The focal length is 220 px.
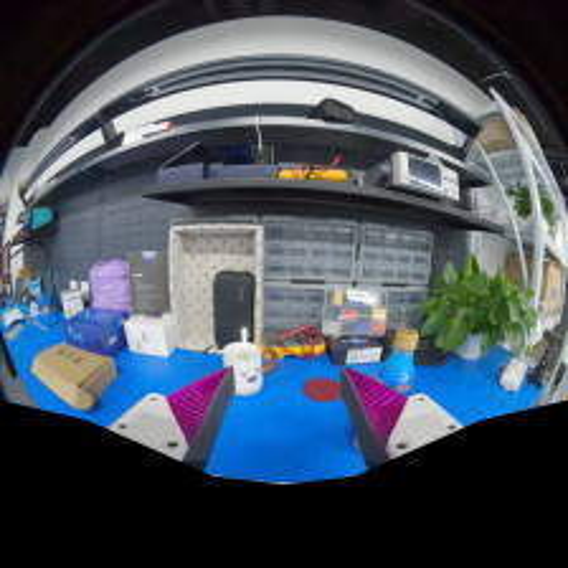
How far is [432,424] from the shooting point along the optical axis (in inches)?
2.39

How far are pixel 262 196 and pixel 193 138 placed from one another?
321 millimetres

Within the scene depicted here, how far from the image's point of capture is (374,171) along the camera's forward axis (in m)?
0.52

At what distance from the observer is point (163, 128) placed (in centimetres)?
50.4

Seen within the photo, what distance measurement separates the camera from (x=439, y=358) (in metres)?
0.48

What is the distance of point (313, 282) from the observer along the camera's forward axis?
25.44 inches

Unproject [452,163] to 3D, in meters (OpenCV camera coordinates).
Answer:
(0.595, -0.424, 0.516)

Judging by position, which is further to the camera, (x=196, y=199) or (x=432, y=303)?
(x=196, y=199)

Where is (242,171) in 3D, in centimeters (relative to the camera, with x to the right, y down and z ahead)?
(-11.9, -30.6, 54.6)

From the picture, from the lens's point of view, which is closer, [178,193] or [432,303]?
[178,193]

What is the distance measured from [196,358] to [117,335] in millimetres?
256

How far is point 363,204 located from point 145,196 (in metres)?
0.64

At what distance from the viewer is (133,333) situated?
0.51 m

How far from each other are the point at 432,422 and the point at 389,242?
639mm

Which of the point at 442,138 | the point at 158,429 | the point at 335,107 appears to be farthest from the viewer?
the point at 442,138

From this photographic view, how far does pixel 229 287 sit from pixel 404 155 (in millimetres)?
542

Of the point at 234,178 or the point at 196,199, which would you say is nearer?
the point at 234,178

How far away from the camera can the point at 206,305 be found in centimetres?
64.2

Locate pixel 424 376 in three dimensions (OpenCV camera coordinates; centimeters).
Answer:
(37.4, 25.2, 46.7)

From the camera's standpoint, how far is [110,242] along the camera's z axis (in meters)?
0.78

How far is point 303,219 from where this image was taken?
1.993ft

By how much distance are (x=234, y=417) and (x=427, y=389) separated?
449 mm

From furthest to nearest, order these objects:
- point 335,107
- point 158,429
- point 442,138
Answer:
point 442,138 → point 335,107 → point 158,429
